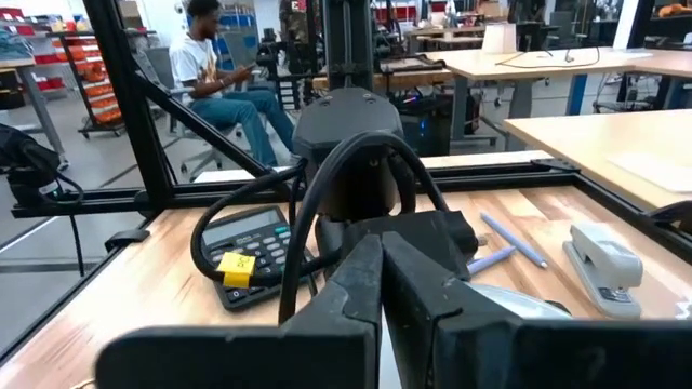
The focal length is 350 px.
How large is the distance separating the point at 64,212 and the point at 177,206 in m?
0.213

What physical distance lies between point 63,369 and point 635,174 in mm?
857

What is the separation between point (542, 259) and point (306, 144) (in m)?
0.350

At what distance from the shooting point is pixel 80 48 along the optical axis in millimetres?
3567

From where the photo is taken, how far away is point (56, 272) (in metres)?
1.775

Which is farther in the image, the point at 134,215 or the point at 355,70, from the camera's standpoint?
the point at 134,215

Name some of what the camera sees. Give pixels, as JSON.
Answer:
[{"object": "seated person", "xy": [202, 63]}]

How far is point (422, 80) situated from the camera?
1957 millimetres

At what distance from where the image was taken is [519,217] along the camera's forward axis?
1.675 feet

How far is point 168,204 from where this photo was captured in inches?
24.35

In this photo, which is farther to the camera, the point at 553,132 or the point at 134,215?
the point at 553,132

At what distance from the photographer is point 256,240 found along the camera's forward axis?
45.2 centimetres

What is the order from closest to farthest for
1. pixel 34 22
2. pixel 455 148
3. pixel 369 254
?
1. pixel 369 254
2. pixel 455 148
3. pixel 34 22

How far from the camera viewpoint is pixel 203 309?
1.251 ft

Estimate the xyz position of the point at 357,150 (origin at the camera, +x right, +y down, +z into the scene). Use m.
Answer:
(0.006, -0.022, 0.182)

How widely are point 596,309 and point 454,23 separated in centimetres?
444.5

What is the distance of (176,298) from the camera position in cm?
40.0

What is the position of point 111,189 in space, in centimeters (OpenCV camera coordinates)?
(-45.0, -0.6, 67.1)
